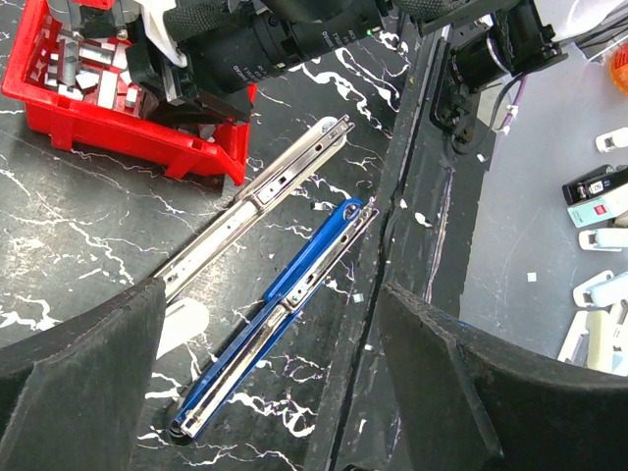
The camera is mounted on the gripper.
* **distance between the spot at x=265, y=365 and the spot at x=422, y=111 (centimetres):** 36.9
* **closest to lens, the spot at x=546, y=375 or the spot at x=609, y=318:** spot at x=546, y=375
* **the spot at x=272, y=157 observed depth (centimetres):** 42.0
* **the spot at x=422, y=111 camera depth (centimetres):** 55.0
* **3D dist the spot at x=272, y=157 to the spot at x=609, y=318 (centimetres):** 52.4
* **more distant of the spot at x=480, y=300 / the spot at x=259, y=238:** spot at x=480, y=300
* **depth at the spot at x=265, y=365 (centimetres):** 38.3
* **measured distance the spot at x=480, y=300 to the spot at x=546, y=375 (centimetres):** 50.5
